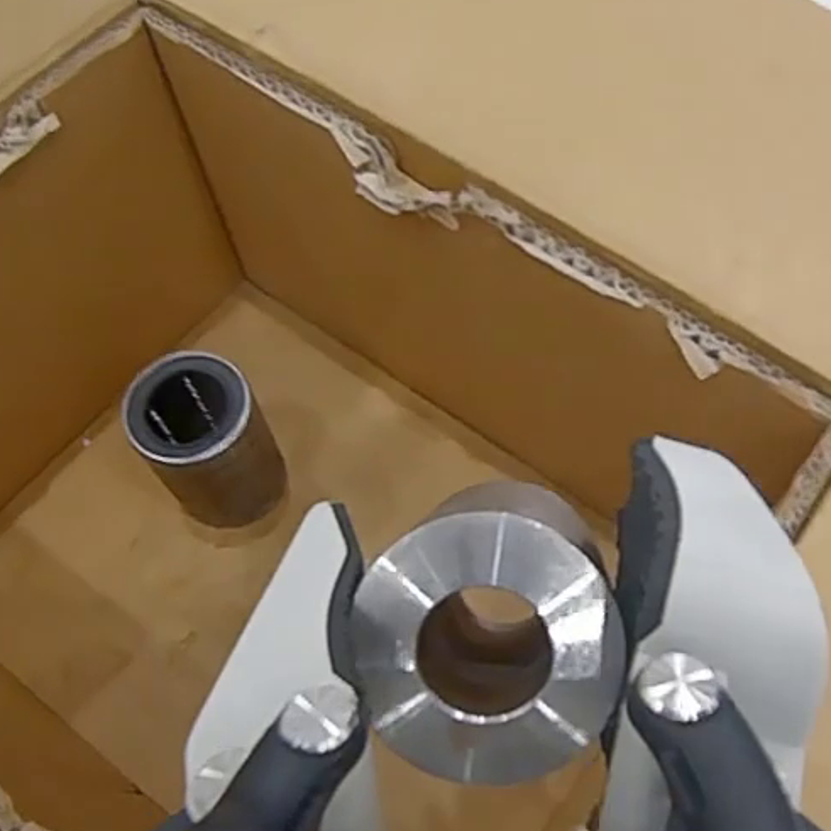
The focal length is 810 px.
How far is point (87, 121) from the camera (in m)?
0.298
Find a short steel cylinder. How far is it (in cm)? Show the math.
Position in the image: (210, 449)
Endpoints: (152, 366), (268, 511)
Size in the image = √((268 − 152)² + (511 − 366)²) = 186 px
Actual size ≈ 7.8 cm
Depth = focal length × actual size ÷ size in the image = 810 × 7.8 ÷ 186 = 34.0 cm
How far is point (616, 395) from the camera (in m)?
0.295
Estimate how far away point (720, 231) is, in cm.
24.5
